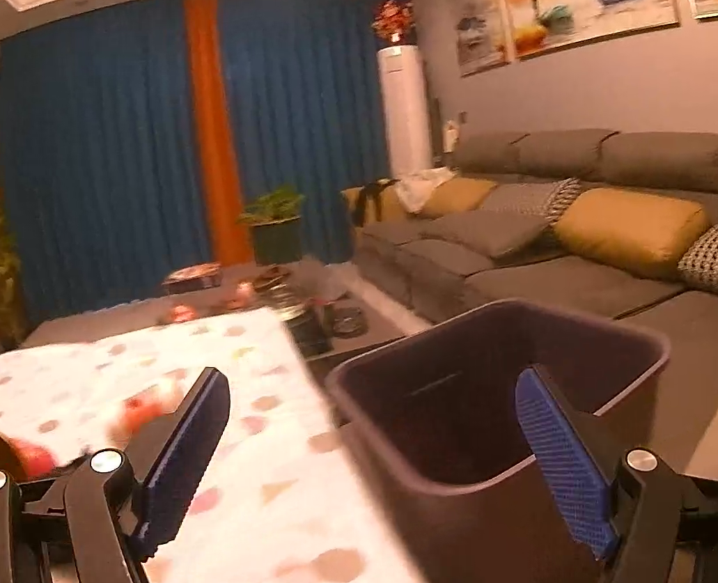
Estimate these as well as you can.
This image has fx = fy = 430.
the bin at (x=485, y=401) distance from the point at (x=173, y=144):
3.23 m.
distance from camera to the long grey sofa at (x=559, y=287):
1.36 m.
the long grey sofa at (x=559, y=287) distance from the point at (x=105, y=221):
3.16 m.
